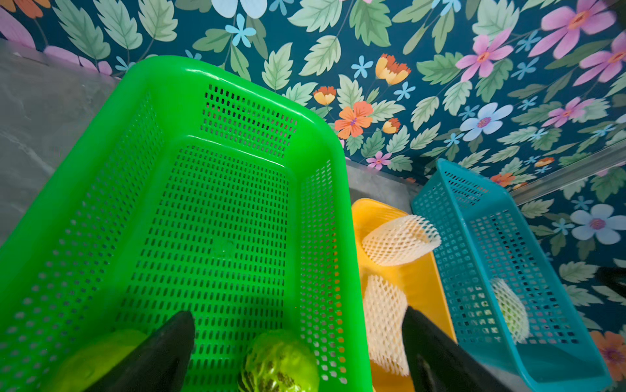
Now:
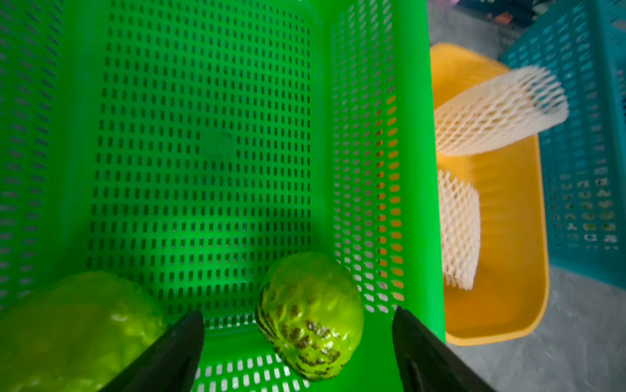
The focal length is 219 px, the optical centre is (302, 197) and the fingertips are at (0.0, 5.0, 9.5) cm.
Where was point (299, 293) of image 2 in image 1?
[274, 352]
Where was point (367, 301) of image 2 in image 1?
[323, 371]
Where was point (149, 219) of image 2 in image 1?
[166, 299]
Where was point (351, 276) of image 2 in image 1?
[312, 350]
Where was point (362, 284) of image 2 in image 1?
[319, 357]
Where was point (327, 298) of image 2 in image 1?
[292, 356]
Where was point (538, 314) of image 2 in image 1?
out of view
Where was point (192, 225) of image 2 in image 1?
[195, 306]
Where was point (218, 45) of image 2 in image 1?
[232, 187]
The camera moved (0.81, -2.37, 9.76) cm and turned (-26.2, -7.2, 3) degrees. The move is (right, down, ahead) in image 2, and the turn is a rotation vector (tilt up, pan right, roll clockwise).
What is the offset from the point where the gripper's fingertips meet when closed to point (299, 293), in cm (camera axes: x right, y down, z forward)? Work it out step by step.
Same point in image 1: (274, 352)
Lens distortion: small, but non-square pixels can throw off triangulation
Depth by eye ≈ 12.9 cm
Right of the camera ≈ -0.2 cm
Down from the camera ≈ 5.3 cm
Offset = (right, down, depth) − fingertips = (-0.2, 5.3, 12.9) − (0.0, 5.0, 9.5) = (-0.2, 0.3, 3.4) cm
Between the fingers? no
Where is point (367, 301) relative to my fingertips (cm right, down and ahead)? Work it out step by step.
Same point in image 1: (323, 371)
Lens distortion: small, but non-square pixels can throw off triangulation
Depth by eye ≈ 16.2 cm
Right of the camera ≈ 4.9 cm
Down from the camera ≈ 7.2 cm
Offset = (right, down, depth) − fingertips = (4.9, 7.2, 16.2) − (0.0, 5.0, 9.5) = (4.9, 2.2, 6.7) cm
Between the fingers? no
